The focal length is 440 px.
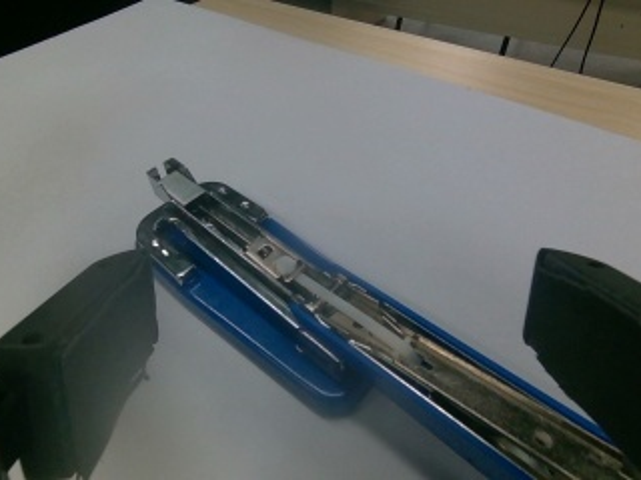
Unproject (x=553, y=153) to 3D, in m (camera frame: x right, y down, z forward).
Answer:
(0.129, -0.048, 0.246)

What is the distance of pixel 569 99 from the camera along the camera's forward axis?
323 mm

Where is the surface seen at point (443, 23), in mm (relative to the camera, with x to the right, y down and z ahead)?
(370, -656, 1325)

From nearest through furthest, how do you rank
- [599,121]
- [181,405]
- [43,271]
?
[181,405] < [43,271] < [599,121]

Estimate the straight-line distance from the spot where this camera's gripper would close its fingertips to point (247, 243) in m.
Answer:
0.069

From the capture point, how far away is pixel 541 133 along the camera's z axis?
259mm

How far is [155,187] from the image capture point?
0.195 meters

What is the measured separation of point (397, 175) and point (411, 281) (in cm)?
7.4

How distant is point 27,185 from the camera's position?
0.260 m

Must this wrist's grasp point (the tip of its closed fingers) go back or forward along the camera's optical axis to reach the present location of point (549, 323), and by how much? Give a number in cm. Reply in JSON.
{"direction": "back", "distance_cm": 2.3}

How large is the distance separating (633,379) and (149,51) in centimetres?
42.3

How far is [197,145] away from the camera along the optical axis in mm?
277

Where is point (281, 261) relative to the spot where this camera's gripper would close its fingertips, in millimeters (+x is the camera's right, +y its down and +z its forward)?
(-18, 1, 49)

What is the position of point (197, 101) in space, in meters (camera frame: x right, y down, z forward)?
(-0.091, -0.103, 0.317)

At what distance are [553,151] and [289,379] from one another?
0.195 m

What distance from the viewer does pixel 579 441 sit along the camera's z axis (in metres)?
0.110

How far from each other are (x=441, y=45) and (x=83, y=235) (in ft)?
1.118

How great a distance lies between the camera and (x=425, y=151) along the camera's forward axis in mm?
256

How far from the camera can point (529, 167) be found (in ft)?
0.785

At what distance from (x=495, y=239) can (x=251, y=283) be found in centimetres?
11.6

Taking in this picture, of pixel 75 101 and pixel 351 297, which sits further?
pixel 75 101

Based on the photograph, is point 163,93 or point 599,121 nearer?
point 599,121

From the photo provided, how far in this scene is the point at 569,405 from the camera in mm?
147

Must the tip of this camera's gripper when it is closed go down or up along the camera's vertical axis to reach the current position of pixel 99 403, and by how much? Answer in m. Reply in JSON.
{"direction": "down", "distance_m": 0.020}

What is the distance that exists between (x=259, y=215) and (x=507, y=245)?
115 millimetres

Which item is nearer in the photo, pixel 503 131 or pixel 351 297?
pixel 351 297

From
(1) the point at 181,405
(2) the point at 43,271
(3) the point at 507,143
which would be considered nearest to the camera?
(1) the point at 181,405
